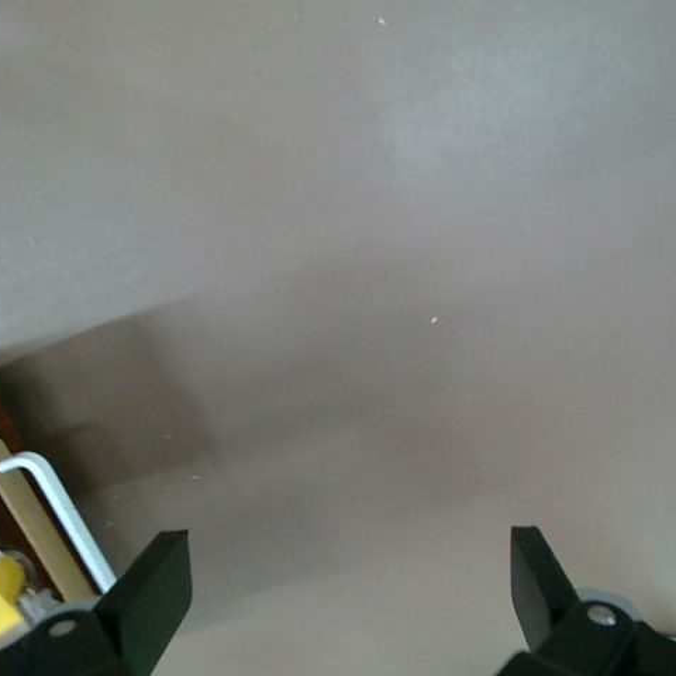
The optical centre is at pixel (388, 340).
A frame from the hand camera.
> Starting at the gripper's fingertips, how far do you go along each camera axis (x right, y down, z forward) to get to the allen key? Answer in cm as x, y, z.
[-28.6, 8.9, 31.6]
